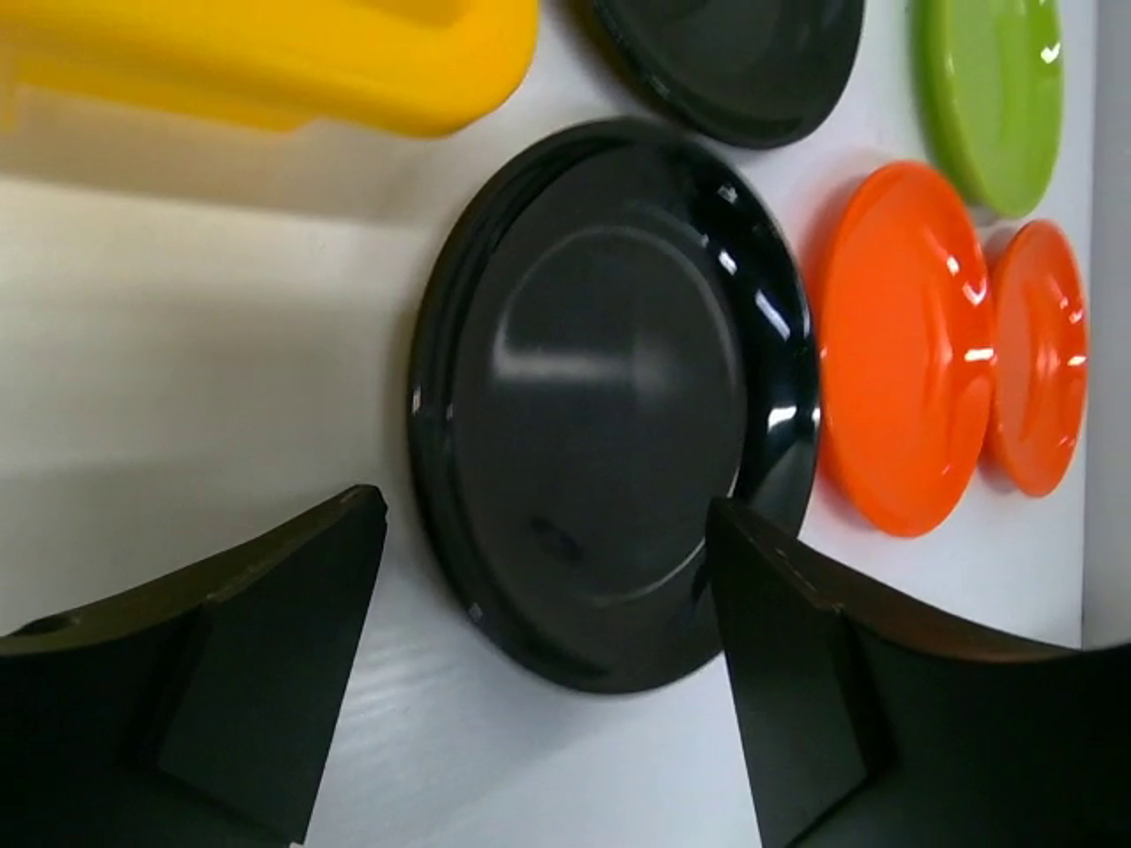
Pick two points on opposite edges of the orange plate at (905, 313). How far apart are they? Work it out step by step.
Physical span ≈ 14.9 cm
Edges: (895, 165), (916, 533)
Span in the image = √((916 − 895)² + (533 − 165)²) = 369 px
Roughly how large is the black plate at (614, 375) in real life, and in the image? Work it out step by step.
Physical span ≈ 14.4 cm
Edges: (613, 122), (613, 691)
Span in the image = 691 − 122 = 569 px
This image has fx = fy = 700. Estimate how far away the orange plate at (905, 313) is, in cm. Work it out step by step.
Depth = focal length × physical span / span in the image = 700 × 14.9 / 369 = 28.3 cm
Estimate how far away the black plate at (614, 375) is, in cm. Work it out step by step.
Depth = focal length × physical span / span in the image = 700 × 14.4 / 569 = 17.7 cm
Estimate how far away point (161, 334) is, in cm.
12.6
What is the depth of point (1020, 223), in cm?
40.3
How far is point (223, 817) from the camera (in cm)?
8.7
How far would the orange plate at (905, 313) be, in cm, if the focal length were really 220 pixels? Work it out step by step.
Depth = focal length × physical span / span in the image = 220 × 14.9 / 369 = 8.9 cm
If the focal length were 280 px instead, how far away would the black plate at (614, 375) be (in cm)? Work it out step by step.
Depth = focal length × physical span / span in the image = 280 × 14.4 / 569 = 7.1 cm
